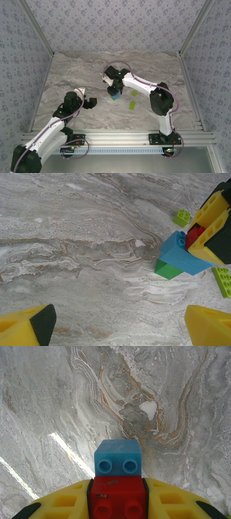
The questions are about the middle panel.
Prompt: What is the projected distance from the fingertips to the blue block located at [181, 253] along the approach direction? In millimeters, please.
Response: Close to 111mm.

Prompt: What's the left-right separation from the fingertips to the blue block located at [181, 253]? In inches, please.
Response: About 3.4in to the right.

